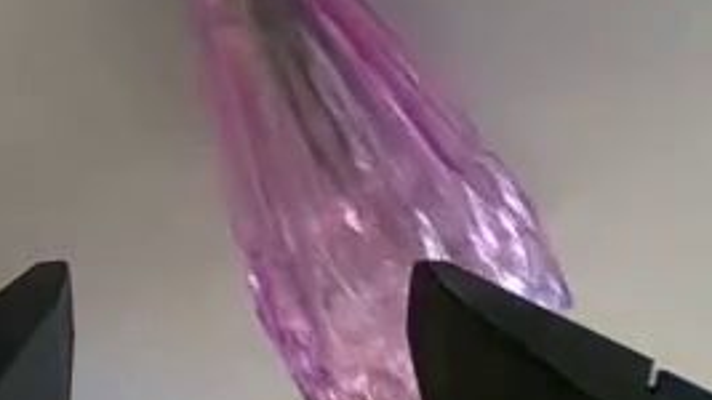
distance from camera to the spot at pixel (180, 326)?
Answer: 25.5 centimetres
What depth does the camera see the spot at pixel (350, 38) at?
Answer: 19.3 centimetres
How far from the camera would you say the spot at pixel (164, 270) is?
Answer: 24.4 centimetres
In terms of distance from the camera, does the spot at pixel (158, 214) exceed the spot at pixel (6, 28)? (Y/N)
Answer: Y
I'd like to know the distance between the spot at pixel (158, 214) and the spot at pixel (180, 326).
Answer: 3.9 centimetres
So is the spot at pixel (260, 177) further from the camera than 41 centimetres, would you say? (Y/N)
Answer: N
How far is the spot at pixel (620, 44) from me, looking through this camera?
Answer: 23.8 centimetres
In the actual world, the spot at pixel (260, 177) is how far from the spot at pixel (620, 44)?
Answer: 10.5 centimetres
